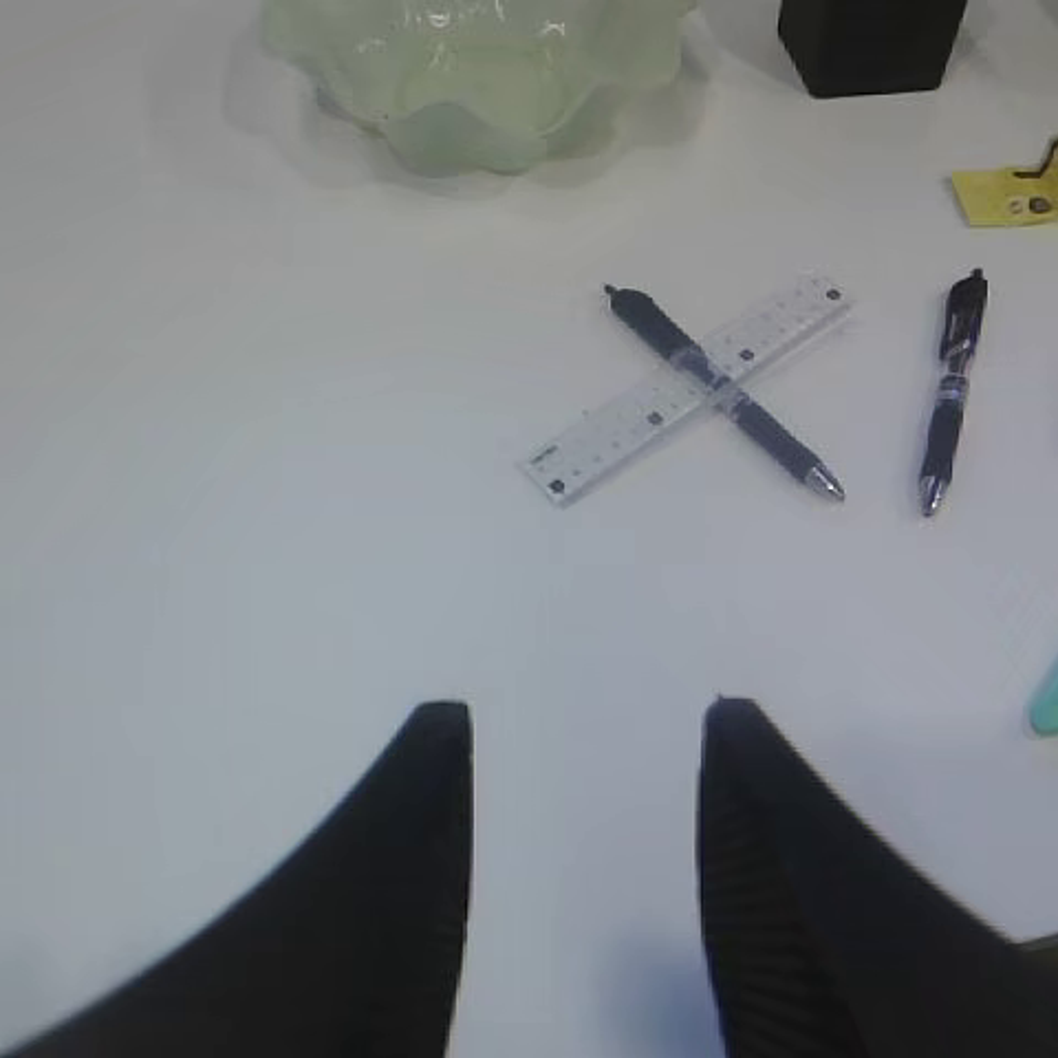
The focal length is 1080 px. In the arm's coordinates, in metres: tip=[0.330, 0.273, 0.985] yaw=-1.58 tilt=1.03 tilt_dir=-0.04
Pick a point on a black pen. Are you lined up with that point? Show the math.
Black pen: at (631, 307)
Where the gripper would land if it went straight down: below the image
Offset right in the image ≈ 0.035 m
Offset up in the image ≈ 0.307 m
Image right, in the arm's axes = (cos(yaw), sin(yaw)) = (cos(-1.58), sin(-1.58)) = (-0.009, -1.000)
Image up, in the arm's axes = (-sin(yaw), cos(yaw)) = (1.000, -0.009)
Move = offset right · image right + offset up · image up = 0.035 · (-0.009, -1.000) + 0.307 · (1.000, -0.009) = (0.307, -0.038) m
New position = tip + move = (0.330, 0.273) + (0.307, -0.038) = (0.637, 0.235) m
Length of the move = √(0.307² + (-0.038)²) = 0.309 m
Lined up (within 0.02 m)? 0.309 ≥ 0.02, so no
